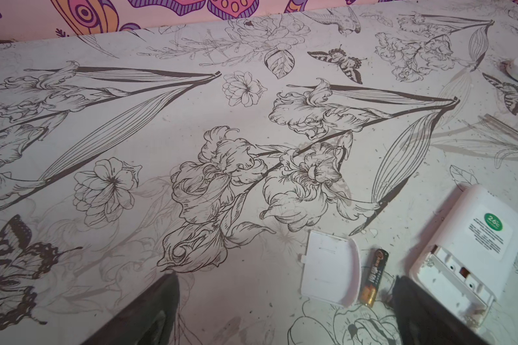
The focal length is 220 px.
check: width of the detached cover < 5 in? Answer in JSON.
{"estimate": true}
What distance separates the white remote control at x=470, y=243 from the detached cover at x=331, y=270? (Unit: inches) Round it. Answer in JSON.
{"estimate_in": 5}
